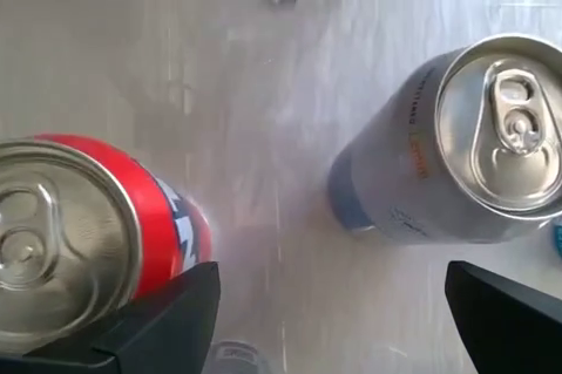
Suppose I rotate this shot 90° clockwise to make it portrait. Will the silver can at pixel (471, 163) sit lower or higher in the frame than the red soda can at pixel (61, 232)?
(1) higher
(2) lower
2
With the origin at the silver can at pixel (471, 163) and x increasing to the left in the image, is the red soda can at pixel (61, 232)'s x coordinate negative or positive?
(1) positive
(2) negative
1
